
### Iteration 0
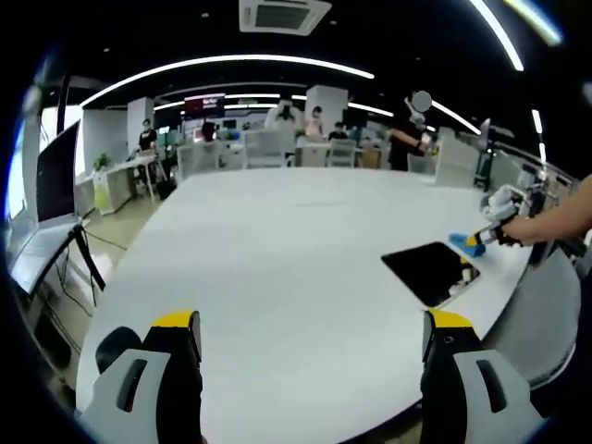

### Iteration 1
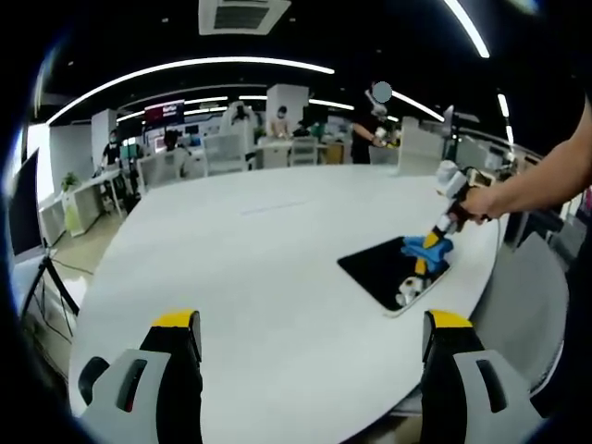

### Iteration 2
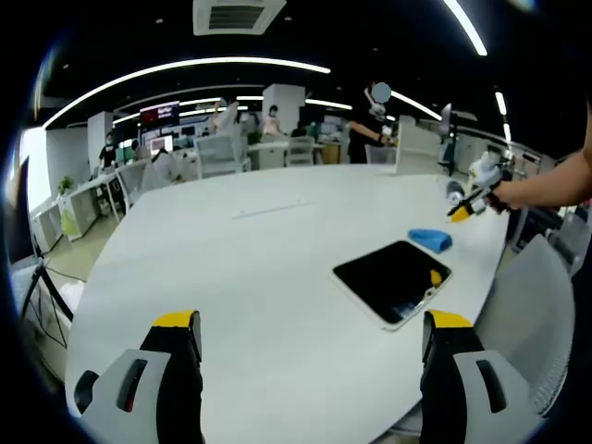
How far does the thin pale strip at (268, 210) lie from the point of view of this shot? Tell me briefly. Approximately 0.603 m.
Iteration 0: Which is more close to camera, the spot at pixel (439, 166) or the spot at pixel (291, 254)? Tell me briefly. The spot at pixel (291, 254) is closest.
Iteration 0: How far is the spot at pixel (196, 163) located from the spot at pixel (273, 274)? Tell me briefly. Roughly 1.958 m in a straight line.
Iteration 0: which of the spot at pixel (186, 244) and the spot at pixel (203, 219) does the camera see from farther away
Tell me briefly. The spot at pixel (203, 219) is further.
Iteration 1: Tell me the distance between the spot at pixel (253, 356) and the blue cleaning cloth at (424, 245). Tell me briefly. ~0.402 m
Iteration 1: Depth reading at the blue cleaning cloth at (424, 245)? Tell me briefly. About 0.389 m from the camera.
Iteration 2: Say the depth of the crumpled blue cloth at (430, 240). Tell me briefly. Approximately 0.427 m.
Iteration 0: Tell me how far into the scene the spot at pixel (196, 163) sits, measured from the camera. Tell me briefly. Approximately 1.773 m.
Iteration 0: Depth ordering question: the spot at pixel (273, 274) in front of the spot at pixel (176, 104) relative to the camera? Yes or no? yes
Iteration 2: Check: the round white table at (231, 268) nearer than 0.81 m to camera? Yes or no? yes
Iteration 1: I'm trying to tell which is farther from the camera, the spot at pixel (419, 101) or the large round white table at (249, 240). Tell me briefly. The spot at pixel (419, 101) is more distant.
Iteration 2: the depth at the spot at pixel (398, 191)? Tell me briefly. Roughly 0.856 m from the viewpoint.
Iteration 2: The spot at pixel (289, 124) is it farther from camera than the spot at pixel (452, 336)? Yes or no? yes
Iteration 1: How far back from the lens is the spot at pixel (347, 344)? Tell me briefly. Its depth is about 0.223 m.
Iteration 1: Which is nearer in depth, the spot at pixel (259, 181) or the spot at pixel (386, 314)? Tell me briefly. Pretty sure it's the spot at pixel (386, 314).
